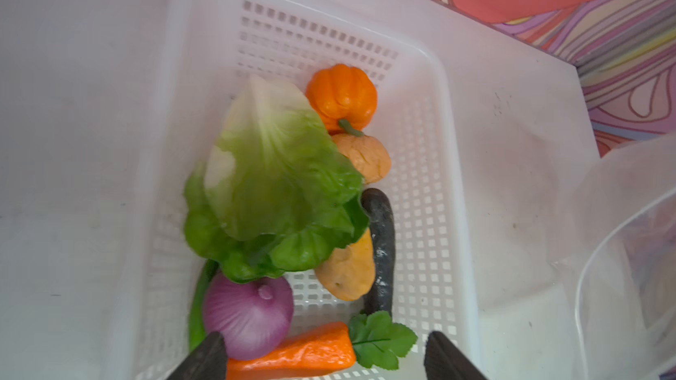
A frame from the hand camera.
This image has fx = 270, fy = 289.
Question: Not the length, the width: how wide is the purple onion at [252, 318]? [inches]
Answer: 2.7

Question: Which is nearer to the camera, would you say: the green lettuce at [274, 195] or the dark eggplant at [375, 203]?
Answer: green lettuce

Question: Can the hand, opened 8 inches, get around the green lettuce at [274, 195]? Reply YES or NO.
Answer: YES.

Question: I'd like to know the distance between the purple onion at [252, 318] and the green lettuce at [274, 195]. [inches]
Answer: 3.6

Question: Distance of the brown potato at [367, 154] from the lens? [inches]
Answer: 11.1

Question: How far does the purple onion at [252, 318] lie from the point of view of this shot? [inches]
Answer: 8.2

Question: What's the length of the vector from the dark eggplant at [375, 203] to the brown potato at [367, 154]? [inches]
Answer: 2.0

